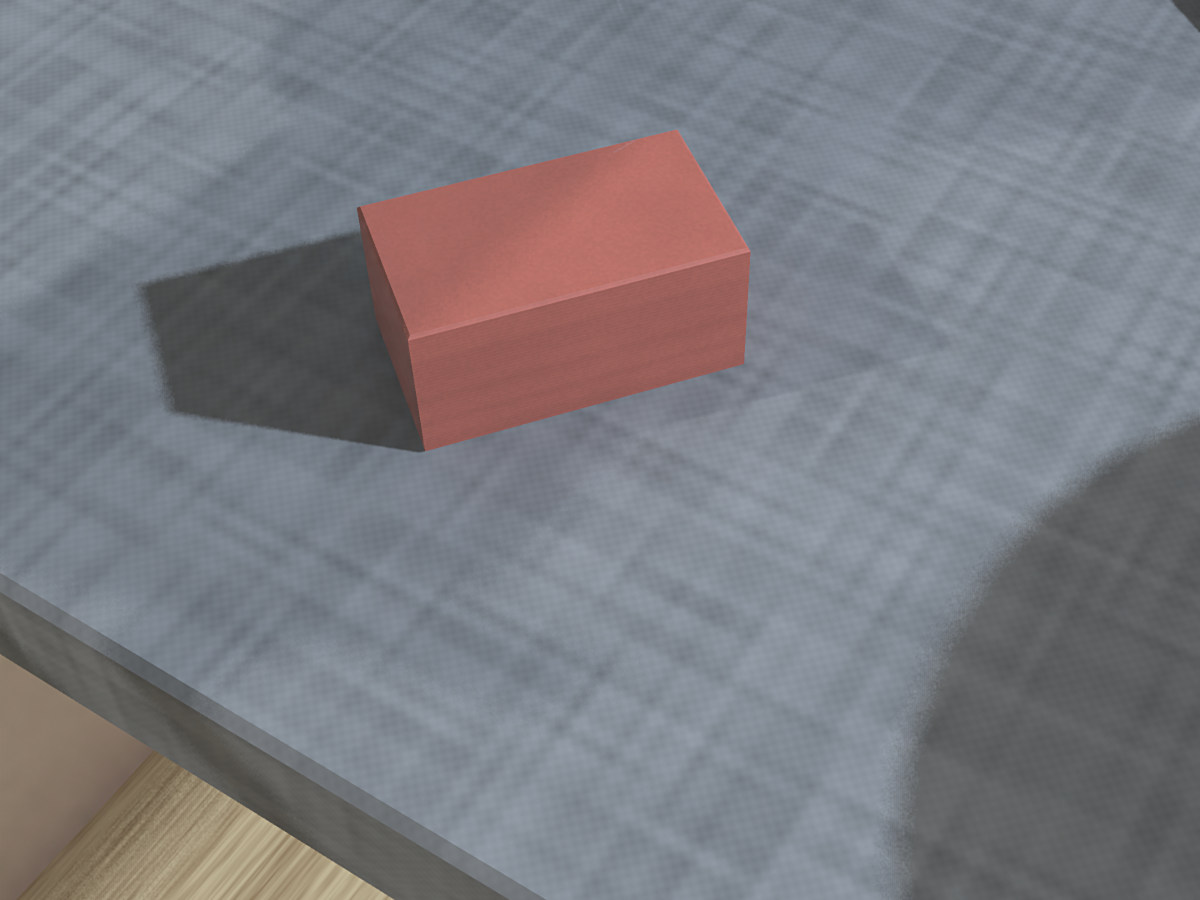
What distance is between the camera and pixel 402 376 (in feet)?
0.945

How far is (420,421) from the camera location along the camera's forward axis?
0.918 feet

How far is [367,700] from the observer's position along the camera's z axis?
0.255 metres

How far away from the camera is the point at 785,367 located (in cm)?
29.7

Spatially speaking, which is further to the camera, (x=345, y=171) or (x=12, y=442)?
(x=345, y=171)

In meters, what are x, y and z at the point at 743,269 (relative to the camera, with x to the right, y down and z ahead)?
(0.023, -0.030, 0.279)

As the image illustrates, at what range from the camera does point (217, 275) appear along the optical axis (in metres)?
0.315

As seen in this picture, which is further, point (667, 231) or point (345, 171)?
point (345, 171)

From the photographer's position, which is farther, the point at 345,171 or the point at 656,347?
the point at 345,171

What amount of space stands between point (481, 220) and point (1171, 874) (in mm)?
145

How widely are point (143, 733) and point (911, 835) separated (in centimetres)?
12.5

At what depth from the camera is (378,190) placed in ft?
1.082

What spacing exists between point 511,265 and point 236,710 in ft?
0.269

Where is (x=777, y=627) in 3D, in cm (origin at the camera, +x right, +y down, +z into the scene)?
(2.7, 2.7, 26.1)

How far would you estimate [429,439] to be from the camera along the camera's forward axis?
284 millimetres

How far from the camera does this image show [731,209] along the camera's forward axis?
12.75 inches

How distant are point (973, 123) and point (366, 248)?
128 millimetres

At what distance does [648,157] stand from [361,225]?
1.97 inches

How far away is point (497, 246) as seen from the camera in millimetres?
278

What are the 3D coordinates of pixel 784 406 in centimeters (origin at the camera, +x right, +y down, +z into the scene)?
(3.1, -0.7, 29.1)
